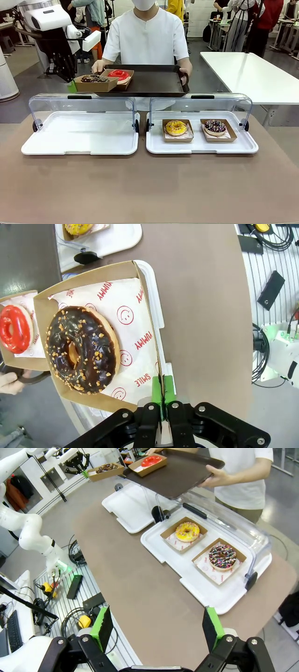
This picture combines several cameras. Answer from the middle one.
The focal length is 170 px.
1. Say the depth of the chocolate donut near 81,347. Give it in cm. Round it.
14
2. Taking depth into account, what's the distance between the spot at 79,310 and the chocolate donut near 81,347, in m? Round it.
0.03
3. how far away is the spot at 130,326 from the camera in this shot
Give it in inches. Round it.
6
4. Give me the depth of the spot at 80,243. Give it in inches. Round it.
15
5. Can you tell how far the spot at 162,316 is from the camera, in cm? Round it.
42
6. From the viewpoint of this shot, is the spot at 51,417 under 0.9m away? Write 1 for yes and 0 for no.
0
